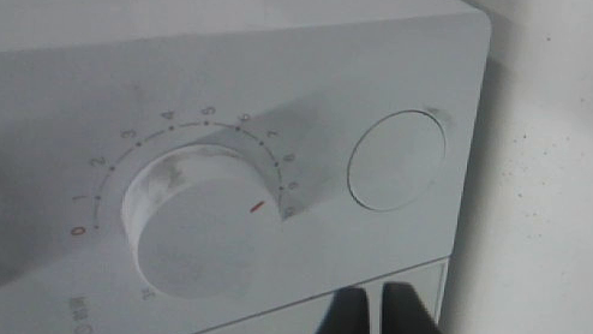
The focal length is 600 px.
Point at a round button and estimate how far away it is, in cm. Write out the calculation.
Location: (396, 160)
Endpoints: (356, 200), (435, 121)
Apparent size = √((435 - 356)² + (200 - 121)²) = 112 px
Actual size ≈ 3.5 cm
Distance = focal length · actual size / apparent size = 600 · 3.5 / 112 = 18.8 cm
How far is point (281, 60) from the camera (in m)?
0.15
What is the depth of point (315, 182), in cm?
17.5
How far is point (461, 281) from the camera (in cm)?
23.4
